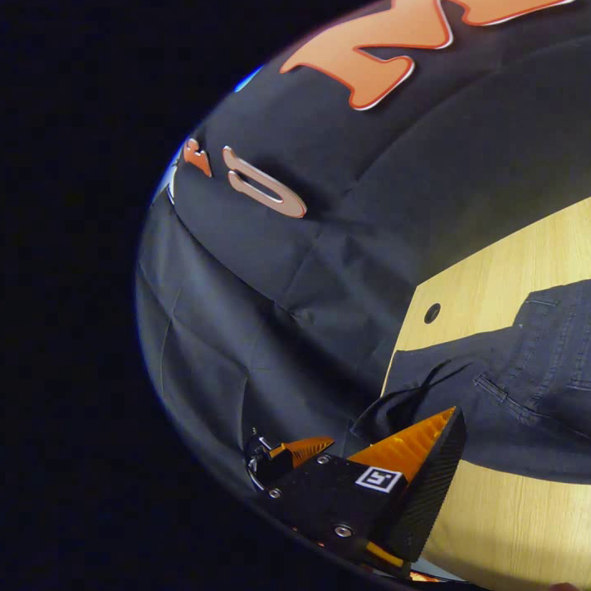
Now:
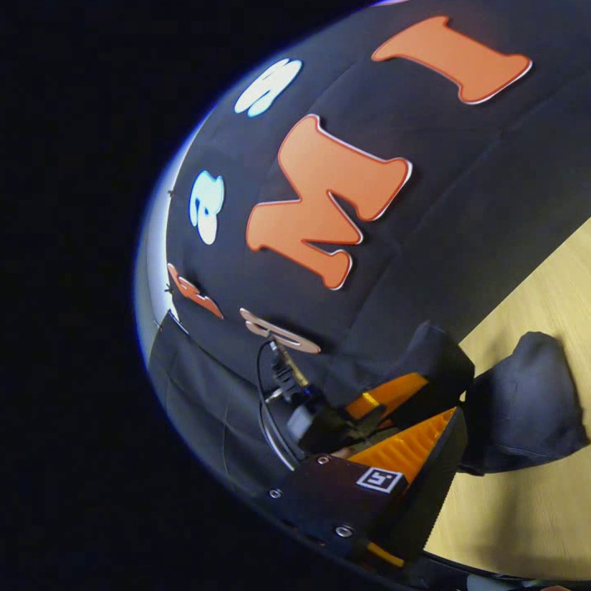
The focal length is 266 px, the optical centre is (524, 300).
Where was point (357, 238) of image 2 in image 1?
[441, 42]
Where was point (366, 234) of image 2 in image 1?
[458, 40]
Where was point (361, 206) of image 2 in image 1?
[475, 10]
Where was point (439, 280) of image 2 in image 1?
[536, 131]
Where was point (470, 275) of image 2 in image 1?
[584, 140]
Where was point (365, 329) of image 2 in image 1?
[382, 183]
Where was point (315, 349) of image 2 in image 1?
[300, 211]
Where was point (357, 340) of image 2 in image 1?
[362, 202]
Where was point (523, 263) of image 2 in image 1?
out of view
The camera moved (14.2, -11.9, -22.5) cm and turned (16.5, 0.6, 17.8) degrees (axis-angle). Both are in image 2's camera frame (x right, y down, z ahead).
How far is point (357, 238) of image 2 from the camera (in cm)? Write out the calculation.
Same point in image 1: (441, 42)
Lens distortion: too large to triangulate
Depth ~ 46.8 cm
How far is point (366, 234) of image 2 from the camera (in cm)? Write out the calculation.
Same point in image 1: (458, 40)
Lens distortion: too large to triangulate
Depth ~ 47.1 cm
